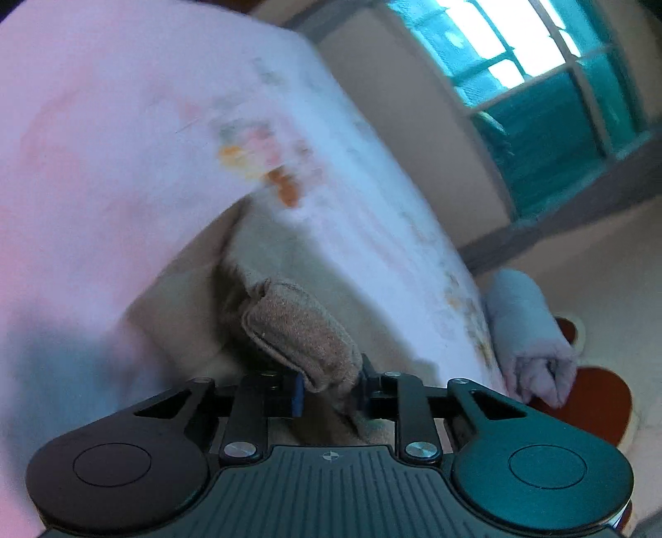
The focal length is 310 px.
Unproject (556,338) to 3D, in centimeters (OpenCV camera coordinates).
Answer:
(87.4, 19.6, 94.0)

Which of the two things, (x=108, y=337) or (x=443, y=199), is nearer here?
(x=108, y=337)

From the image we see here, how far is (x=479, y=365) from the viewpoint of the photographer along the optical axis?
2.493 ft

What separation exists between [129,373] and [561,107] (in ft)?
7.40

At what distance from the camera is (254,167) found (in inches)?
11.85

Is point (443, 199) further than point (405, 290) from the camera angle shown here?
Yes

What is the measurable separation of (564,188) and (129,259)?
2221mm

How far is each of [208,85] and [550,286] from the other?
2214 mm

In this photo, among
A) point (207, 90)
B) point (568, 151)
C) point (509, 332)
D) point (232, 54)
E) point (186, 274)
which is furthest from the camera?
point (568, 151)

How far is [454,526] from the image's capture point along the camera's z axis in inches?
1.54

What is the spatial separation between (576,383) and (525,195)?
1.23 m

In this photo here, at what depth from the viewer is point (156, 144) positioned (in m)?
0.19

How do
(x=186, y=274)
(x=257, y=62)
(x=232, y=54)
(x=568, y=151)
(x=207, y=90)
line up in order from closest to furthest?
(x=186, y=274), (x=207, y=90), (x=232, y=54), (x=257, y=62), (x=568, y=151)

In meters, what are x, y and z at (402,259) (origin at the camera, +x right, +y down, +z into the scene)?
(0.135, -0.051, 0.557)

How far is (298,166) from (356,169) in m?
0.25

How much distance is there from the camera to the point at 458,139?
4.816 ft

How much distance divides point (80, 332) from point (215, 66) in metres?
0.38

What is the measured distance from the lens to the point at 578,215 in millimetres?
1457

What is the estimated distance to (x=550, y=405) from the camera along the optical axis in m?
1.06

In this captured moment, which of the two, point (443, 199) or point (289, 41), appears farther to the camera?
point (443, 199)

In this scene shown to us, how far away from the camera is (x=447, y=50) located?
4.256 ft

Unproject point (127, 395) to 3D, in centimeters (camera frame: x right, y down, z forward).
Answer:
(-9.6, 5.1, 11.7)

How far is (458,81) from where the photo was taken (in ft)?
4.62
